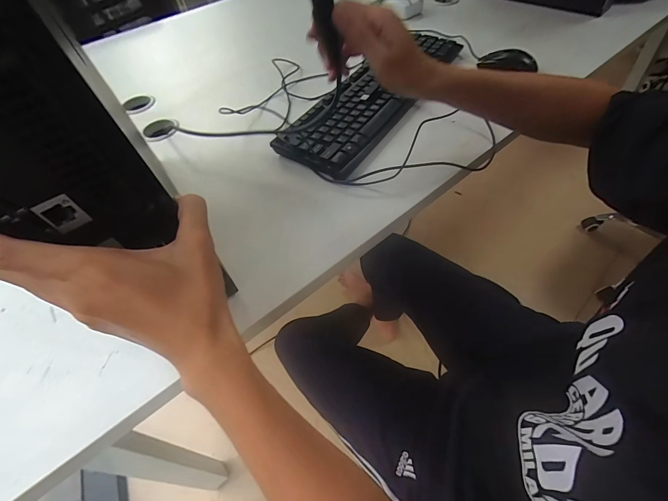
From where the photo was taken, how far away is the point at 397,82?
34.3cm

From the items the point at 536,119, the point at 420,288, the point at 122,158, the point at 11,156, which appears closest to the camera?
the point at 11,156

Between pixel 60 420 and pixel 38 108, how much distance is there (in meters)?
0.28

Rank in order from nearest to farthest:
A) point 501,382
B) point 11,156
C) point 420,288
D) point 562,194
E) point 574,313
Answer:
point 11,156 < point 501,382 < point 420,288 < point 574,313 < point 562,194

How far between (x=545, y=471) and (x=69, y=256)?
0.35 meters

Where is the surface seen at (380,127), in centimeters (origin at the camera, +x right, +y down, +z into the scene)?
(7.1, -19.0, 47.1)

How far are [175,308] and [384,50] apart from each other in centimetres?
30.5

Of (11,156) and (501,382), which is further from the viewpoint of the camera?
(501,382)

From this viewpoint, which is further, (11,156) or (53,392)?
(53,392)

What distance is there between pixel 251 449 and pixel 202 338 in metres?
0.09

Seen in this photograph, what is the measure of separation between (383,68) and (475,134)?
0.23 metres

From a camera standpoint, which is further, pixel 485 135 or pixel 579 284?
pixel 579 284

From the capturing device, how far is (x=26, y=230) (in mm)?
184

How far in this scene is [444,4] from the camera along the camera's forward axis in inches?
31.44

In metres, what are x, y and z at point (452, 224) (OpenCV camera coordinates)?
(0.522, -0.114, 1.351)

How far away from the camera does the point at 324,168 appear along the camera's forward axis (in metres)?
0.44

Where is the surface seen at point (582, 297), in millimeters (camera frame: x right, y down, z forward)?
(878, 164, 1082)

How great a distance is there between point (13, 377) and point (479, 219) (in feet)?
4.72

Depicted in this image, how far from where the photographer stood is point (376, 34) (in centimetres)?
30.9

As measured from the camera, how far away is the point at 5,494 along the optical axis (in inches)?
9.91

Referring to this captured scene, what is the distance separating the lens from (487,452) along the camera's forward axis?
1.428 ft

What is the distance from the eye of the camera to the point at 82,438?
10.55 inches

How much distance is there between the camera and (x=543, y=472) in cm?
22.8
